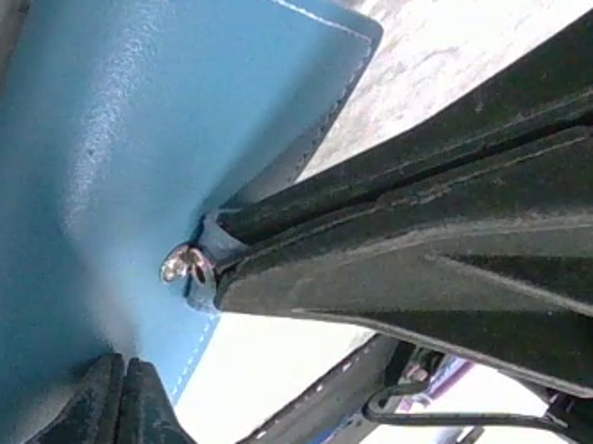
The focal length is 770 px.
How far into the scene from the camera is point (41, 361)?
124mm

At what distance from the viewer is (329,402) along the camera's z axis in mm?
384

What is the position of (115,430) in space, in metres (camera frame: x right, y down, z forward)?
(-0.025, 0.029, 0.101)

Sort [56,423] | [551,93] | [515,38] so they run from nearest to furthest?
1. [56,423]
2. [551,93]
3. [515,38]

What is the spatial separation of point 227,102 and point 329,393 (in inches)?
10.78

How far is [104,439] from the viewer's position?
0.313 ft

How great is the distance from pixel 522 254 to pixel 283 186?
4.3 cm

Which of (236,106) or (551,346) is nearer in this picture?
(236,106)

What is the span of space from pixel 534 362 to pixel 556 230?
0.036 meters

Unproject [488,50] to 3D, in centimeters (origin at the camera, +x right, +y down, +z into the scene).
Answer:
(6.3, -5.7, 27.9)

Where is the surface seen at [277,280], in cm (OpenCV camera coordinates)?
(-0.4, 1.0, 13.6)

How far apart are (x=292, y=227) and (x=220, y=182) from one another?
0.015 metres

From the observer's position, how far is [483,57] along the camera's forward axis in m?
0.280

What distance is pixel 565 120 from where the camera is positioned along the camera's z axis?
12.3 cm

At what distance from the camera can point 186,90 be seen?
0.117 metres

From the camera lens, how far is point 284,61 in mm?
126

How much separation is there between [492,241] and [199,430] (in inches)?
6.78

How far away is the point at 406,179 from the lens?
13.0cm

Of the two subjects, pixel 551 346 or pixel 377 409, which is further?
pixel 377 409

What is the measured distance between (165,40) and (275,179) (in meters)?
0.041

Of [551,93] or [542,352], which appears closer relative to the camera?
[551,93]

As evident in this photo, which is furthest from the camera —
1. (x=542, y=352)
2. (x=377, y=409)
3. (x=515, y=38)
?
(x=377, y=409)

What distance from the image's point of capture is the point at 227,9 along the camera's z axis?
0.114 meters
